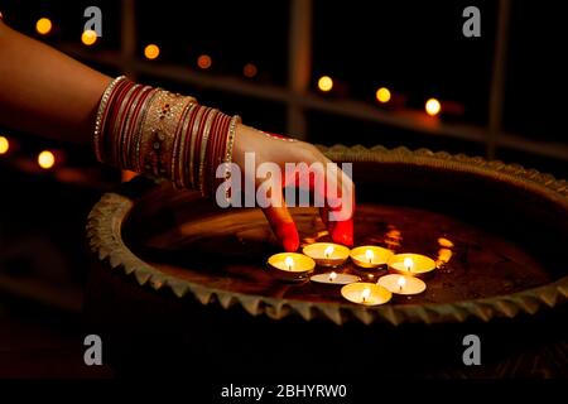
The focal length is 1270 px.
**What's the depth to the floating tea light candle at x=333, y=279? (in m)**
0.940m

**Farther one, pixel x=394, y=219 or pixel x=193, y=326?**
Pixel x=394, y=219

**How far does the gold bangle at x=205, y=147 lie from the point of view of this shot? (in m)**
0.984m

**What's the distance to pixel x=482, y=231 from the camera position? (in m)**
1.047m

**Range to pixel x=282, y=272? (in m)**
0.944m

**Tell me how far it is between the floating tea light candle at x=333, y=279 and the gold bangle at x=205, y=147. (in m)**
0.147m

